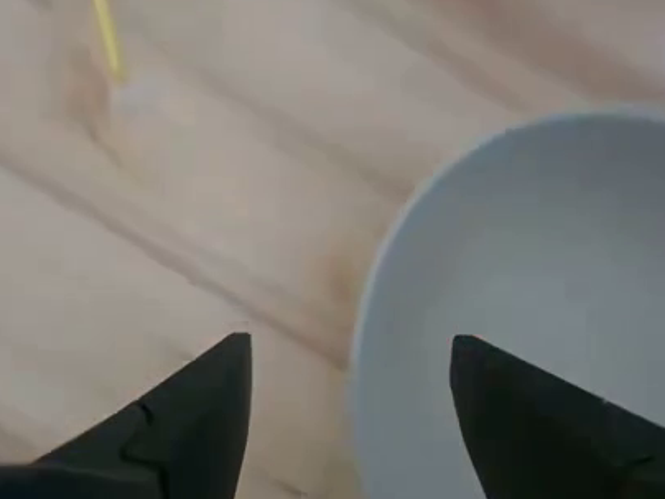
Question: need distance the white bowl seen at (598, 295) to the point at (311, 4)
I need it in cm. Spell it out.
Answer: Seventeen centimetres

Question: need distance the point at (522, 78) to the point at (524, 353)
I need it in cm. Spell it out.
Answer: Eleven centimetres

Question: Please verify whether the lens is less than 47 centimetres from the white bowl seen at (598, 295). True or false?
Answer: True

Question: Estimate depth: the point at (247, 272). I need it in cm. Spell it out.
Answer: Twenty centimetres

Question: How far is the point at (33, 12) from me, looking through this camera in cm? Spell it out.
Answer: Twenty-two centimetres

